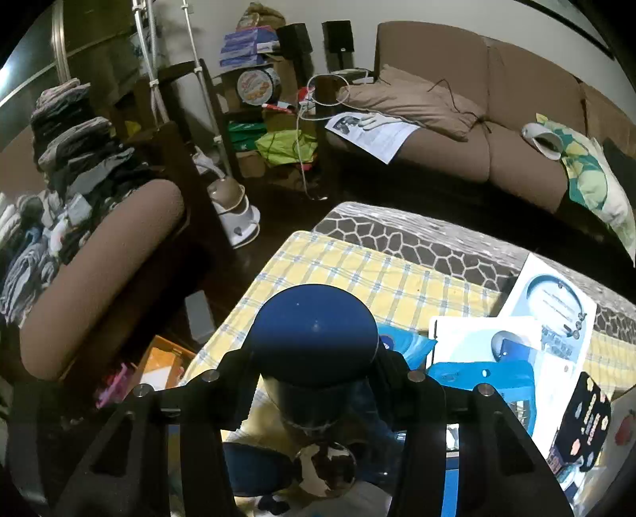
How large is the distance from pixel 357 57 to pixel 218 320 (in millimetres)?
1546

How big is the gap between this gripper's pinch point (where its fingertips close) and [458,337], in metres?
0.135

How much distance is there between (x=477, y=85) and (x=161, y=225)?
141.6 centimetres

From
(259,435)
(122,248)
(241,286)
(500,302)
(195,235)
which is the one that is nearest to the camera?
(259,435)

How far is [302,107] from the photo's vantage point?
863 mm

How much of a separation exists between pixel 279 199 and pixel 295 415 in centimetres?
113.7

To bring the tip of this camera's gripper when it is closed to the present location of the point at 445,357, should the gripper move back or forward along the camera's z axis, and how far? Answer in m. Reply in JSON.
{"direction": "forward", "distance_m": 0.040}

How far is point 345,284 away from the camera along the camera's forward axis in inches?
11.71

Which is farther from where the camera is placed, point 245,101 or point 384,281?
point 245,101

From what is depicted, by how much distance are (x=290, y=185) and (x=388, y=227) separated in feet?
3.040

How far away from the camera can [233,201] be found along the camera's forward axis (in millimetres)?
936

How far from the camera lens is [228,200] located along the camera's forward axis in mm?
915

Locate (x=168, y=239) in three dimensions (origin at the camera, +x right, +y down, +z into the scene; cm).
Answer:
(-41.2, -7.1, 61.8)

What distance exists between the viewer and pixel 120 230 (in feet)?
1.590

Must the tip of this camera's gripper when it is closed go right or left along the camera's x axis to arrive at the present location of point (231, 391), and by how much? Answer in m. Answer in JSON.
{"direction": "left", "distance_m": 0.029}

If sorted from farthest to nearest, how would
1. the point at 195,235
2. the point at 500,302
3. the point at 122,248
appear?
the point at 195,235 > the point at 122,248 > the point at 500,302

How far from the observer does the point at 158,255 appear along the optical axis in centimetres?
59.9

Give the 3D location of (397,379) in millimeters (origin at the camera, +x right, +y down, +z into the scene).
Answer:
(31, 42, 78)

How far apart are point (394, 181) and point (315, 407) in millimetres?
825

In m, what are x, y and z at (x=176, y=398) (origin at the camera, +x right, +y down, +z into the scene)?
(-0.048, 0.047, 0.067)

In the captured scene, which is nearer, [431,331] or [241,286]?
[431,331]

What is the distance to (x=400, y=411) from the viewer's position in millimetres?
65

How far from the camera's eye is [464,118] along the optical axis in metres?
0.602

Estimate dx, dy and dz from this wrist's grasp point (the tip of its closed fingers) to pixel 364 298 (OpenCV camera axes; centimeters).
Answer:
(6.1, 0.4, 15.2)

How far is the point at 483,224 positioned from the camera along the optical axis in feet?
2.298

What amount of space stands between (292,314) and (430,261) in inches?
10.62

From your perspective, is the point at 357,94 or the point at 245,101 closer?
the point at 357,94
